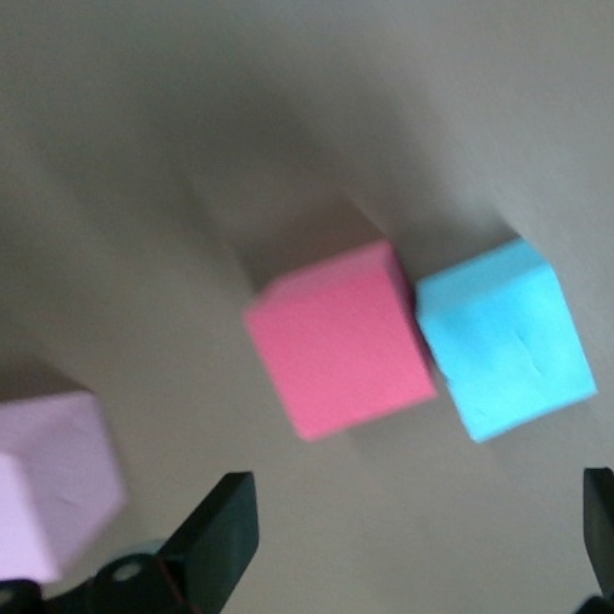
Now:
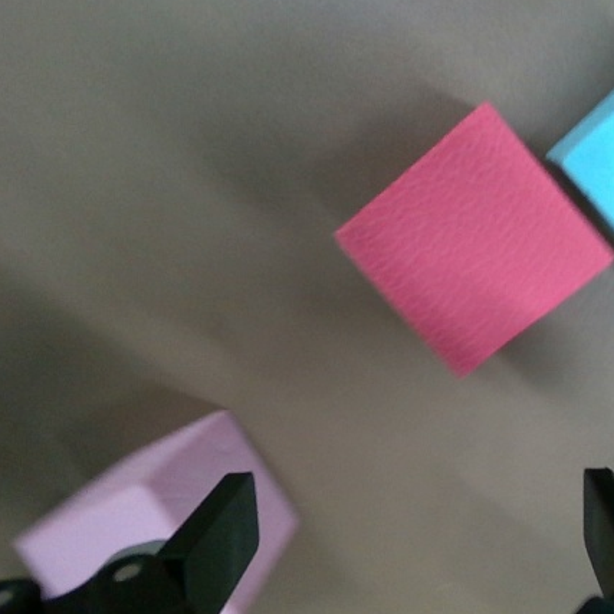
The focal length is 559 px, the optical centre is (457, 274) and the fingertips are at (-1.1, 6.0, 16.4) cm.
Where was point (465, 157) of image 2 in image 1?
[355, 295]
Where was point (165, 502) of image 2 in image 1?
[30, 473]
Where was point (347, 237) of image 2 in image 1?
[253, 319]
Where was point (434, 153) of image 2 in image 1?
[335, 284]
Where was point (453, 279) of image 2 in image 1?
[322, 376]
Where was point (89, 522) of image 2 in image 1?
out of view
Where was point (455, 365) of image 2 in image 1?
[309, 432]
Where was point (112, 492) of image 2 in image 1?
out of view
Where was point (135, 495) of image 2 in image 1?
[4, 463]
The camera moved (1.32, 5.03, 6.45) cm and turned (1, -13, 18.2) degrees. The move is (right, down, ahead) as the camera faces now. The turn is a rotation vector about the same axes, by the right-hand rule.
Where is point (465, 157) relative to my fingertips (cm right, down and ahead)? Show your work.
In image 1: (355, 295)
Lens distortion: small
Corrected for the turn = (355, 295) rotated by (-1, 13, -18.2) degrees = (494, 315)
Parallax in y = 315 − 157 = 158 px
Pixels from centre = 315 − 274 = 41 px
Depth = (focal length × move down − pixels from centre × move ahead) ÷ parallax = (559 × 5.03 − 41 × 6.45) ÷ 158 = (2811.77 − 264.45) ÷ 158 = 2547.32 ÷ 158 = 16.1 cm
Right of the camera = (x − centre x) × depth ÷ focal length = (465 − 457) × 16.1 ÷ 559 = 0.2 cm
Down from the camera = (y − centre y) × depth ÷ focal length = (157 − 274) × 16.1 ÷ 559 = -3.4 cm
Offset = (right, down, depth) − fingertips = (0.2, -3.4, 16.1) − (-1.1, 6.0, 16.4) = (1.3, -9.4, -0.3) cm
Between the fingers? no
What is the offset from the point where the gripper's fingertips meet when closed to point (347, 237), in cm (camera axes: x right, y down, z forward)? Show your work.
In image 1: (253, 319)
Lens distortion: small
Corrected for the turn = (253, 319) rotated by (-1, 13, -18.2) degrees = (410, 365)
Parallax in y = 365 − 237 = 128 px
Pixels from centre = 365 − 274 = 91 px
Depth = (focal length × move down − pixels from centre × move ahead) ÷ parallax = (559 × 5.03 − 91 × 6.45) ÷ 128 = (2811.77 − 586.95) ÷ 128 = 2224.82 ÷ 128 = 17.4 cm
Right of the camera = (x − centre x) × depth ÷ focal length = (347 − 457) × 17.4 ÷ 559 = -3.4 cm
Down from the camera = (y − centre y) × depth ÷ focal length = (237 − 274) × 17.4 ÷ 559 = -1.2 cm
Offset = (right, down, depth) − fingertips = (-3.4, -1.2, 17.4) − (-1.1, 6.0, 16.4) = (-2.3, -7.2, 1.0) cm
Between the fingers? no
